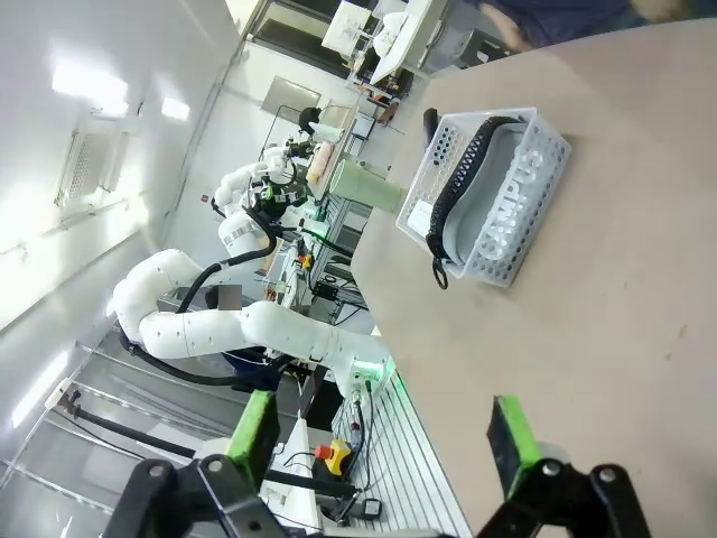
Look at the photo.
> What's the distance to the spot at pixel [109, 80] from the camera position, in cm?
Roughly 220.9 cm.
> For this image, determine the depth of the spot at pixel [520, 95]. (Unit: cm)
Roughly 55.1 cm.
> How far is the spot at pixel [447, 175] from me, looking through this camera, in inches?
Roughly 26.6 in.
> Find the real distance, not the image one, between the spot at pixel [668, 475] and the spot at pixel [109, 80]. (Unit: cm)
Roughly 319.2 cm.
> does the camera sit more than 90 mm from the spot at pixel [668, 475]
Yes.
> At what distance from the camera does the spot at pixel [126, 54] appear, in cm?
Roughly 227.9 cm.
